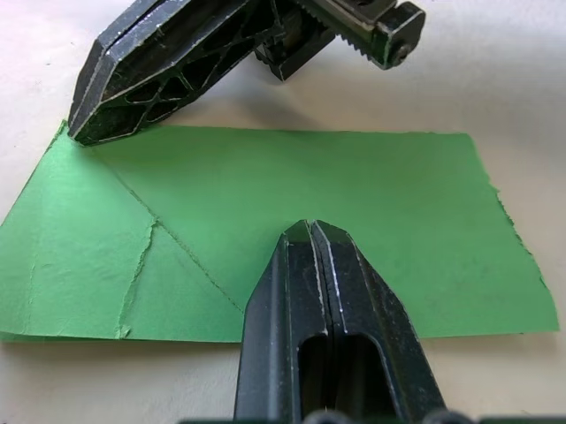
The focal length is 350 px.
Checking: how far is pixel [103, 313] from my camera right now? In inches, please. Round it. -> About 3 inches.
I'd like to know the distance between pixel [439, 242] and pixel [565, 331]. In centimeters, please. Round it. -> About 4 centimeters.
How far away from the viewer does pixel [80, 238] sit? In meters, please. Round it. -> About 0.09 meters.
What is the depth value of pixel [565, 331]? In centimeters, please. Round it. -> About 9 centimeters.
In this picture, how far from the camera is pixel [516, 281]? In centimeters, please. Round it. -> About 10 centimeters.
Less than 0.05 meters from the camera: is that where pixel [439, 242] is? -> Nope.
